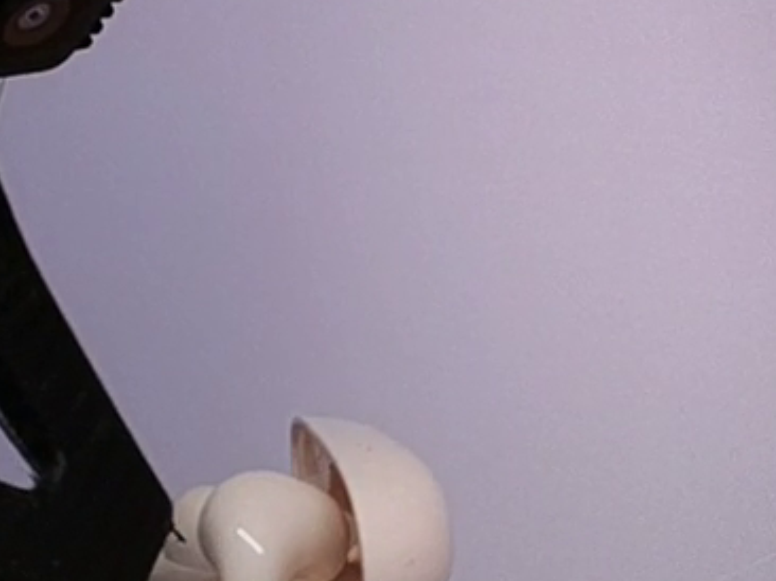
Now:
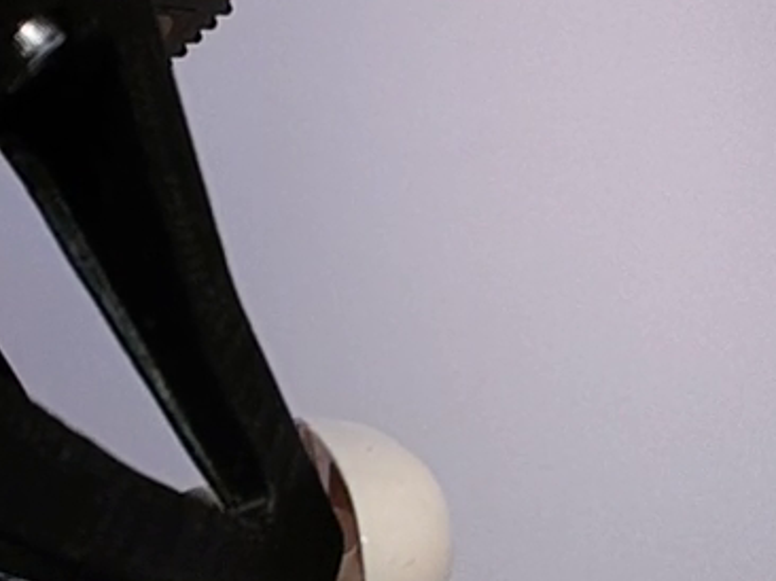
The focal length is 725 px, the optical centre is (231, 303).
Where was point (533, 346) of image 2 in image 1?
[559, 315]
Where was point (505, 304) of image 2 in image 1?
[527, 274]
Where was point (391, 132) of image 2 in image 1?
[397, 110]
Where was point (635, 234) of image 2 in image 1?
[653, 191]
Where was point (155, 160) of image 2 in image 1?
moved
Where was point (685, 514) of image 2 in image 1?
[728, 474]
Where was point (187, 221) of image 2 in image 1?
moved
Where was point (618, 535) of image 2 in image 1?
[660, 501]
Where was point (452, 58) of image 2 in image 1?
[452, 30]
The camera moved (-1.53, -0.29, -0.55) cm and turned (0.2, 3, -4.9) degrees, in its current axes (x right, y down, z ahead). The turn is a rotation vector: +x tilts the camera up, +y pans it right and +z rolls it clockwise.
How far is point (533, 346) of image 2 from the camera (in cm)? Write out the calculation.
Same point in image 1: (559, 315)
Lens distortion: too large to triangulate
Depth ≈ 54.6 cm
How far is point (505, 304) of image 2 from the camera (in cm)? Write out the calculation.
Same point in image 1: (527, 274)
Lens distortion: too large to triangulate
Depth ≈ 56.1 cm
